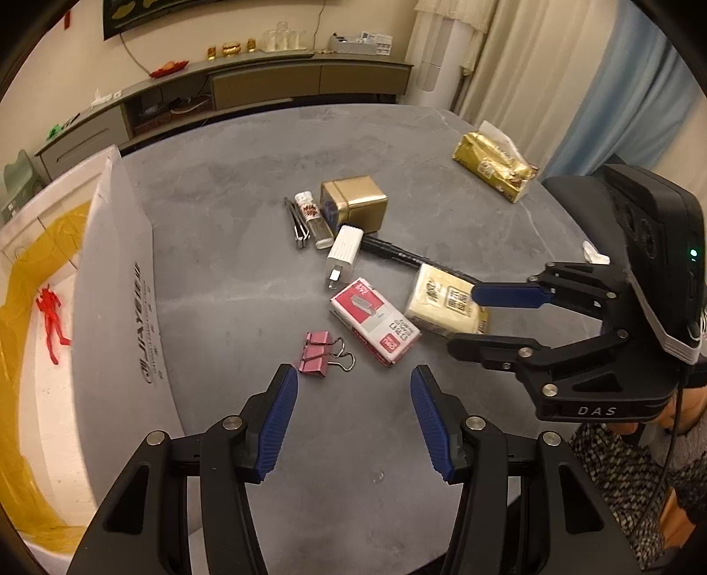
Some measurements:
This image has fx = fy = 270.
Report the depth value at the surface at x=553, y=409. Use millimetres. 86 millimetres
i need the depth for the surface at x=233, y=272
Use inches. 9.1 inches
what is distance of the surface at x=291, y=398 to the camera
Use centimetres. 10.9 centimetres
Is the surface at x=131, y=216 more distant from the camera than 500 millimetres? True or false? false
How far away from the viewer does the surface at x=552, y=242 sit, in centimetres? 33.0 centimetres
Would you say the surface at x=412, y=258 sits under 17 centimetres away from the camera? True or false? false
